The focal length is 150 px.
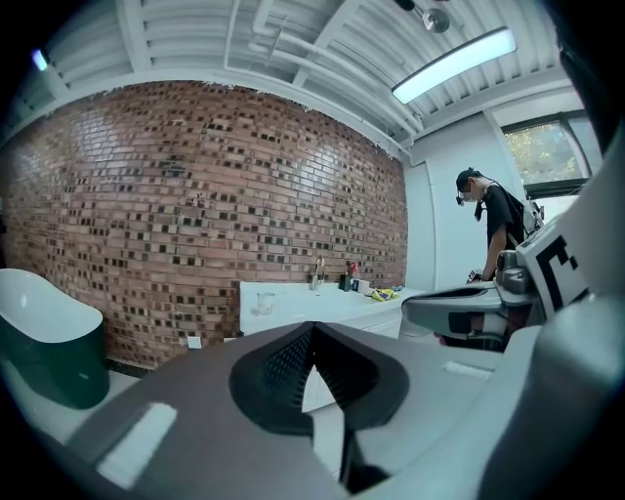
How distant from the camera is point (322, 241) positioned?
3.804ft

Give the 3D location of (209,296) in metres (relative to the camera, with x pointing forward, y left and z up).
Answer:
(0.791, 0.641, -0.296)

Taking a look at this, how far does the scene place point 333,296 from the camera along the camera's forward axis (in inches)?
38.78

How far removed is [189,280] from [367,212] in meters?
1.569

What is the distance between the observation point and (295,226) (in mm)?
1060

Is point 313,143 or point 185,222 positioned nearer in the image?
point 185,222

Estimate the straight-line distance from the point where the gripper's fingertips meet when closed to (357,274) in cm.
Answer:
115.6

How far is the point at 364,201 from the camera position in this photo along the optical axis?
1.393 m

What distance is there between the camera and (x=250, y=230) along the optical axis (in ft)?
3.012

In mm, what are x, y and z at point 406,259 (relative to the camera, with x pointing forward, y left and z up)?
(1726, -1234, -132)

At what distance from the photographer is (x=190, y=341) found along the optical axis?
27.80 inches

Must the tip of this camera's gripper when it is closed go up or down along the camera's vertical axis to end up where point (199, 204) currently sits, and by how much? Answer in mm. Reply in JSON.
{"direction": "up", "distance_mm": 334}

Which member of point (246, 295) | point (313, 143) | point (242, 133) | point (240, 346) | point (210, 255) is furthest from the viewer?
point (313, 143)

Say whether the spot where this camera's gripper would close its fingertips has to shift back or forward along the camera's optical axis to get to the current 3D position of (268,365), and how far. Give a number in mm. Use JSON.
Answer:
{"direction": "back", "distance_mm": 56}

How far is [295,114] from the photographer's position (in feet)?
3.544

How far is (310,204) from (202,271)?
884 millimetres

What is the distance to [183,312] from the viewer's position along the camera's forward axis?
2.316ft

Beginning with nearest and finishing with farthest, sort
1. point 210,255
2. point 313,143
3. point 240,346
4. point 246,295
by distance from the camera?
point 240,346
point 246,295
point 210,255
point 313,143

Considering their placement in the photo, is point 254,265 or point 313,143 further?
point 313,143

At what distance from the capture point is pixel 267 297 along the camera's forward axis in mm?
540

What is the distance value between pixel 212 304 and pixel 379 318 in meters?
1.021

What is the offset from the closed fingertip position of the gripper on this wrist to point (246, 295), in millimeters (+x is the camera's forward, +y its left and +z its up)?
(614, 354, -192)

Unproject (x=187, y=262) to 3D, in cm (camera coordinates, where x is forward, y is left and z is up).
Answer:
(73.9, 75.3, -7.9)

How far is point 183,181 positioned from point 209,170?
0.614ft

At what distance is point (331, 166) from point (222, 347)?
4.689 feet

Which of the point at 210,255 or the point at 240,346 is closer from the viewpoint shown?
the point at 240,346

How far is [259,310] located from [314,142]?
1.380m
